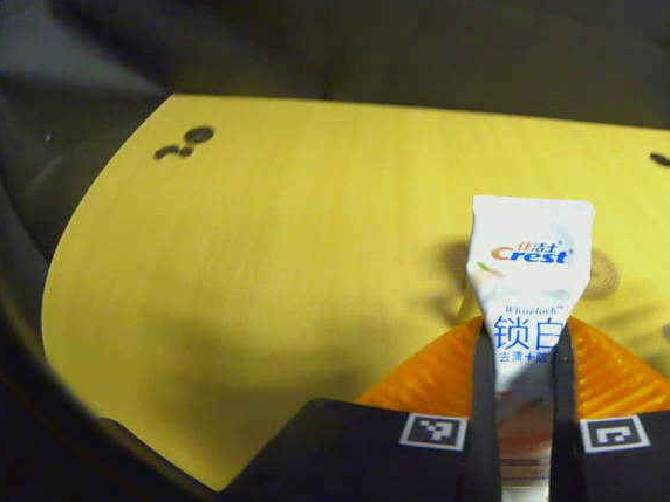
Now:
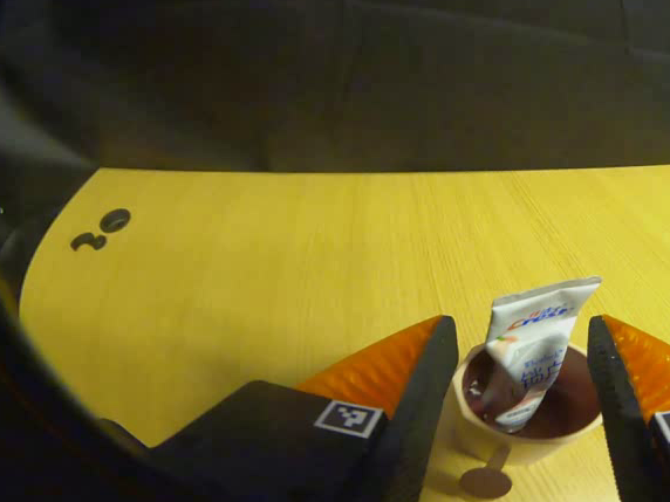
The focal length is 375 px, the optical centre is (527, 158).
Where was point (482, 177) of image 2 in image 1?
[494, 119]
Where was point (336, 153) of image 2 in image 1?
[391, 93]
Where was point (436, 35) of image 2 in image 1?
[477, 17]
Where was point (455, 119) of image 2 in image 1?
[481, 76]
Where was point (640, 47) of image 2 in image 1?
[622, 36]
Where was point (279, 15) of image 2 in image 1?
out of view
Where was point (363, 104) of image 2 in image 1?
[418, 59]
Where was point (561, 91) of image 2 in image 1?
[560, 63]
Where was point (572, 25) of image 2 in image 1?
[572, 17]
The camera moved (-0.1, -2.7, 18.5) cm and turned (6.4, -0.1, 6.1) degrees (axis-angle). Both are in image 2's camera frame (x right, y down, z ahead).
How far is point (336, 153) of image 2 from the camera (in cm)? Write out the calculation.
Match in image 1: (391, 93)
Lens distortion: too large to triangulate
Depth by eye ≈ 42.0 cm
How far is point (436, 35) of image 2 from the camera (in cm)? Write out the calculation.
Match in image 1: (477, 17)
Lens distortion: too large to triangulate
Depth by eye ≈ 36.4 cm
